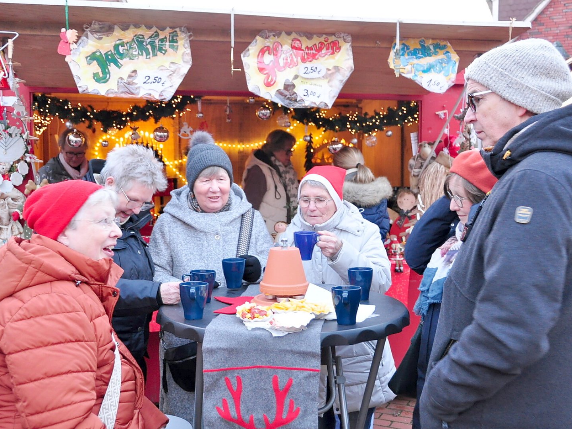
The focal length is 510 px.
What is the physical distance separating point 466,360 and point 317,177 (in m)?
1.61

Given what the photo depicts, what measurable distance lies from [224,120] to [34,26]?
445cm

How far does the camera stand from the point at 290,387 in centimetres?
175

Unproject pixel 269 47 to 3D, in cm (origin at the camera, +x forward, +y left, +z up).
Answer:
(407, 14, 134)

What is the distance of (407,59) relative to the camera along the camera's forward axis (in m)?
4.29

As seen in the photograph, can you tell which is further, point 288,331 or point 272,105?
point 272,105

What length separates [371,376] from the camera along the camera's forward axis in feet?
7.19

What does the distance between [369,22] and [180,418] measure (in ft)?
10.5

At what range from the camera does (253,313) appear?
183cm

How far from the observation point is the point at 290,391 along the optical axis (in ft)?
5.74

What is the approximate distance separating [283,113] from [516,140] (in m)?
5.74

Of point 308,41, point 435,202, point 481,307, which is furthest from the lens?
point 308,41

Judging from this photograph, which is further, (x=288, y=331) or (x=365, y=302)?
(x=365, y=302)

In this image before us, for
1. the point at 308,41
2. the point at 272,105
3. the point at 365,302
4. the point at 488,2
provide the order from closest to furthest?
the point at 365,302
the point at 308,41
the point at 488,2
the point at 272,105

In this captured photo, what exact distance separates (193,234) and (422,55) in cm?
276

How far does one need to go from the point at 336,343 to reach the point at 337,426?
1161mm

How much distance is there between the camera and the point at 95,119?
6.28m

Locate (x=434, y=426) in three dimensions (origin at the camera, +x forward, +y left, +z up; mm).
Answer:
(1428, -416, -595)

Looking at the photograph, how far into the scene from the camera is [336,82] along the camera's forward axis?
13.6 ft

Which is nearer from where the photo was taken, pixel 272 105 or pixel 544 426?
pixel 544 426

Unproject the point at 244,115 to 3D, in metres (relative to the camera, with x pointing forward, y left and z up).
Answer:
(8.26, 0.67, 1.61)

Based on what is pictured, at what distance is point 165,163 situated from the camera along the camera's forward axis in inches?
314

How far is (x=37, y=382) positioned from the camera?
136 centimetres
